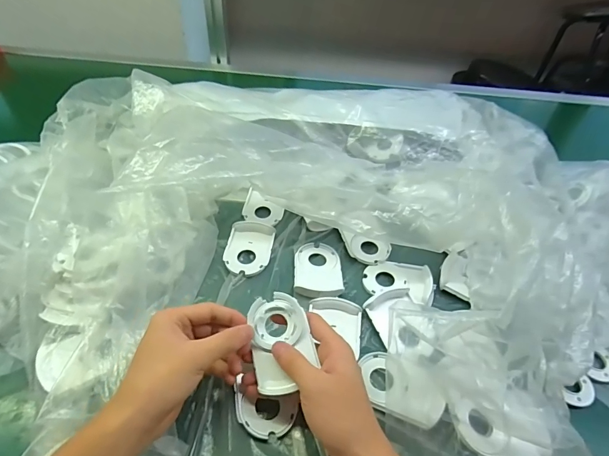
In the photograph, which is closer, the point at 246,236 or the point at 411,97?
the point at 246,236

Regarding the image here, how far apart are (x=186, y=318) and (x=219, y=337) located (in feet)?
0.126

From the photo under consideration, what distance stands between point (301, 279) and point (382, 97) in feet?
1.139

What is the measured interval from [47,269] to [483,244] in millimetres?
511

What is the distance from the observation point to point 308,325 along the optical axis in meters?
0.335

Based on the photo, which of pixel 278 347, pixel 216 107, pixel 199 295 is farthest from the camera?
pixel 216 107

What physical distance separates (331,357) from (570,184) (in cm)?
44.2

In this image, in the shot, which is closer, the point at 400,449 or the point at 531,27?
the point at 400,449

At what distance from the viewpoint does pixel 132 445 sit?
10.40 inches

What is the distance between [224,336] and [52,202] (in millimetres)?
278

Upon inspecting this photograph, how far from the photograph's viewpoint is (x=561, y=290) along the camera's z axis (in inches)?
13.51

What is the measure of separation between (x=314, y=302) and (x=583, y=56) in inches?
67.43

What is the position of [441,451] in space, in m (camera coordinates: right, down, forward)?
(0.115, 0.189, 0.310)

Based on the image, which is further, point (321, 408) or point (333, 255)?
point (333, 255)

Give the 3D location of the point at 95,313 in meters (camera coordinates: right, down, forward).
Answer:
(-0.202, 0.083, 0.350)

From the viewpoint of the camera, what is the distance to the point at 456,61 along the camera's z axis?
5.434 feet

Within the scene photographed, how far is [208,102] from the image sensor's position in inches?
21.09

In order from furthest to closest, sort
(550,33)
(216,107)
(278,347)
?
(550,33)
(216,107)
(278,347)

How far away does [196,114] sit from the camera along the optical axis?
437 millimetres

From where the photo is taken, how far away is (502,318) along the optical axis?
0.957ft

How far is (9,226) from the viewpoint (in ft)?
1.293

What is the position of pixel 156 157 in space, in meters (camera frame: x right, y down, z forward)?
(-0.151, -0.072, 0.370)

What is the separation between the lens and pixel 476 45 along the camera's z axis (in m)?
1.600
